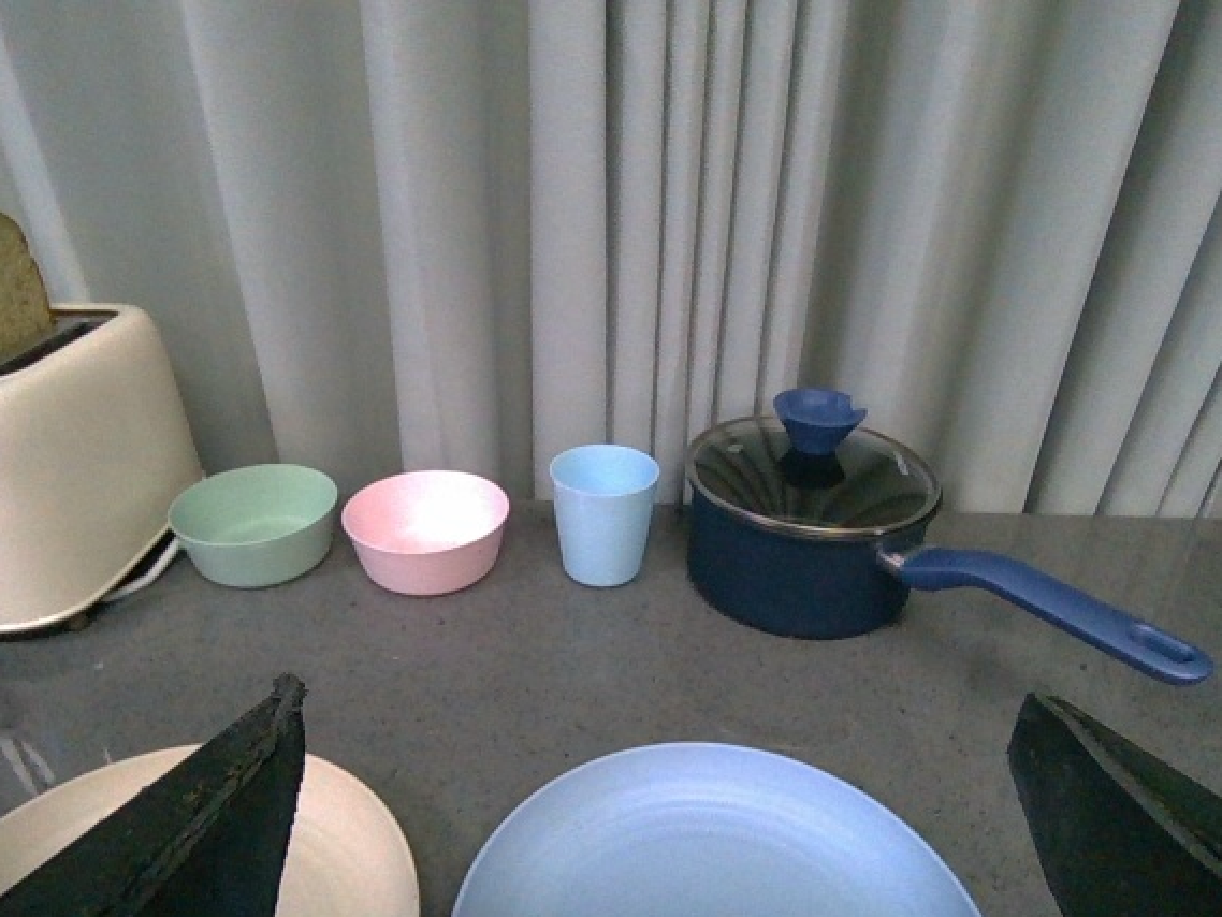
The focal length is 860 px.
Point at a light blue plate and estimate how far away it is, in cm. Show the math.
Location: (731, 905)
Edge pixels: (462, 886), (963, 886)
Span in pixels = 963 - 462 = 501 px
True span: about 21.4 cm
Distance = focal length * true span / span in pixels = 860 * 21.4 / 501 = 36.7 cm
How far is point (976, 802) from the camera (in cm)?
44.6
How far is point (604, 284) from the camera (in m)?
0.614
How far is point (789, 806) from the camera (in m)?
0.421
